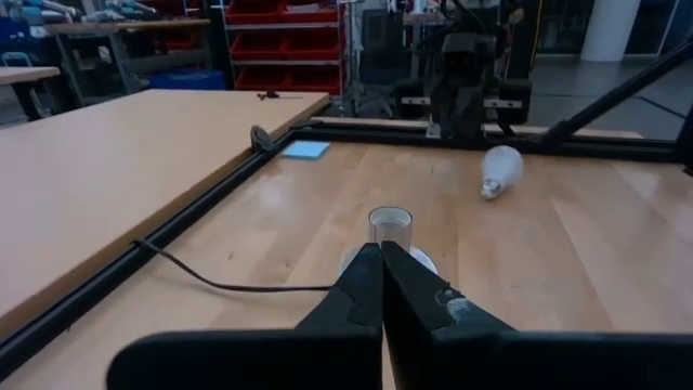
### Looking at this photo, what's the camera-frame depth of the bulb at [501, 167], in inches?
19.4 in, roughly.

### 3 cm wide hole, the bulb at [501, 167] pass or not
nope

